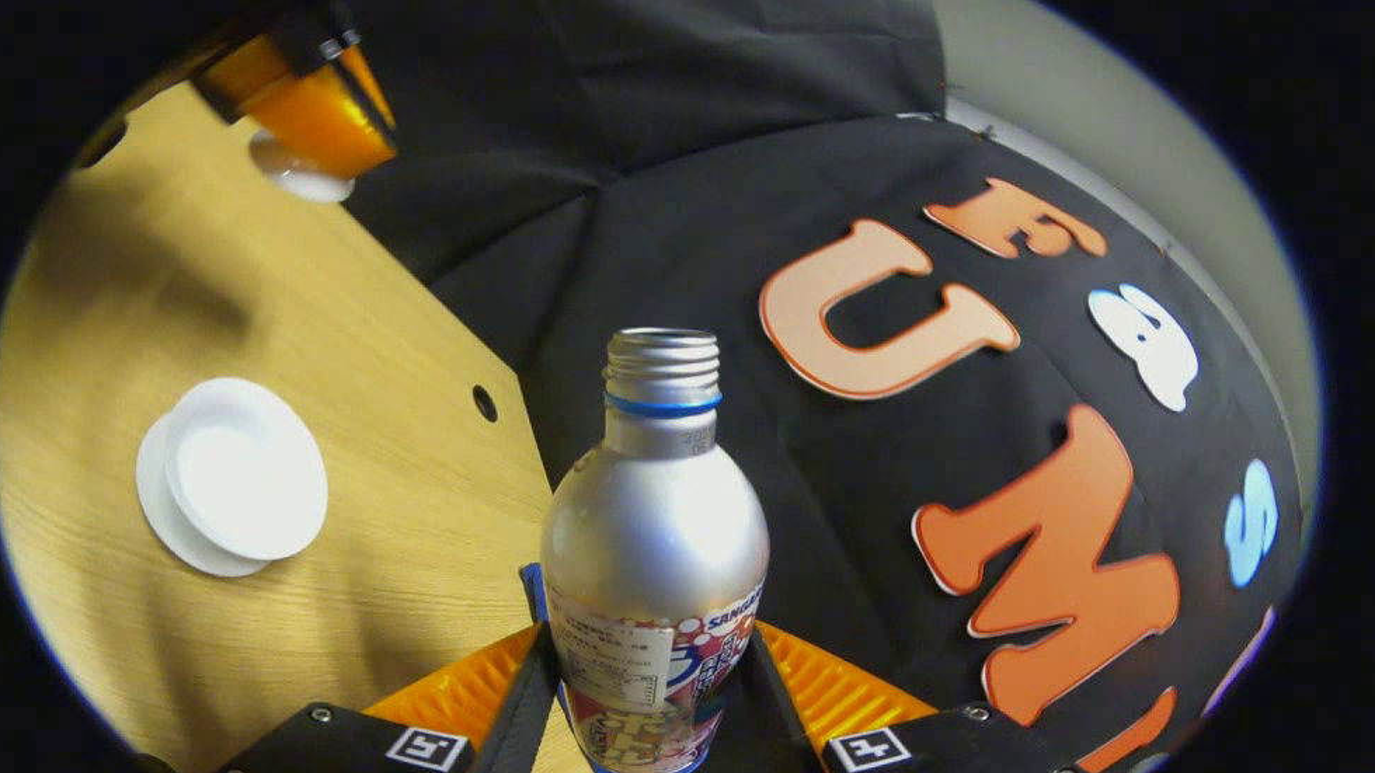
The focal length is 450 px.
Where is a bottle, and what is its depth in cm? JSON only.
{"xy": [658, 522], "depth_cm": 9.0}
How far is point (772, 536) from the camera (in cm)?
45.0
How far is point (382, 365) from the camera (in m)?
0.376
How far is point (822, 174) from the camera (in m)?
0.652
